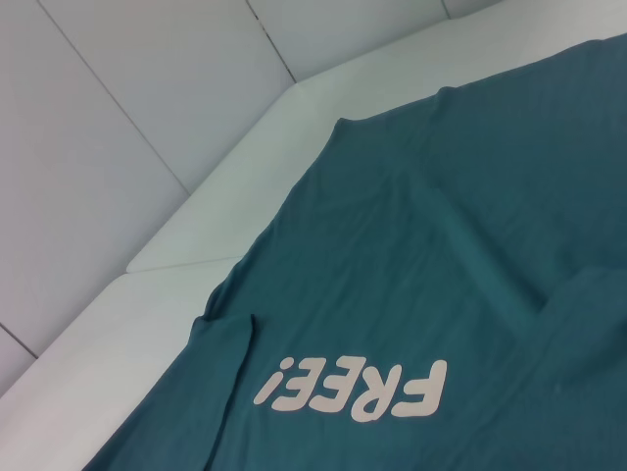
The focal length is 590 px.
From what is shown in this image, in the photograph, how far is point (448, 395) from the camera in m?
0.39

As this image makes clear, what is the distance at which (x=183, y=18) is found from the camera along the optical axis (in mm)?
1150

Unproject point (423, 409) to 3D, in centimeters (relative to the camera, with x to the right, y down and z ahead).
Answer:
(6.9, 11.3, 39.3)

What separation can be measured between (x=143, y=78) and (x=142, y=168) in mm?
164

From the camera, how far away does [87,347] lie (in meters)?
0.82

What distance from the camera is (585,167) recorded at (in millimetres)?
502

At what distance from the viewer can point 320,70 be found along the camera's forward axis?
4.213ft

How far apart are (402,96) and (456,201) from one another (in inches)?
14.36

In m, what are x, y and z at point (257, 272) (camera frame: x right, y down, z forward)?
(-0.074, 0.040, 0.701)

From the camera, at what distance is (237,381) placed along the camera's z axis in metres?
0.55

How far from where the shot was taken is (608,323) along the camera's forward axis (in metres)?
0.34

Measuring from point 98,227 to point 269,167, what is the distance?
30.1 centimetres

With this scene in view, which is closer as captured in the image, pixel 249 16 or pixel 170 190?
pixel 170 190

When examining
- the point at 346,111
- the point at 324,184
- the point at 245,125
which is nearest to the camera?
the point at 324,184

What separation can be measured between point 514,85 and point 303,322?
382 millimetres

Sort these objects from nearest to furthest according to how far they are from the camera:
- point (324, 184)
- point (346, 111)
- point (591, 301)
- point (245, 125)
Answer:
point (591, 301) → point (324, 184) → point (346, 111) → point (245, 125)

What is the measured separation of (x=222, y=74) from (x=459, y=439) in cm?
100.5

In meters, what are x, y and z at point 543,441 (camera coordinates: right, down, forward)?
(0.122, 0.110, 0.326)

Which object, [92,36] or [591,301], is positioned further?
[92,36]

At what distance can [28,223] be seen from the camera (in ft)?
2.98

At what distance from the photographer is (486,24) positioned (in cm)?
93.5

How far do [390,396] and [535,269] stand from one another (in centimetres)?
14.1

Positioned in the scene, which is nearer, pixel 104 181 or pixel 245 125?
pixel 104 181
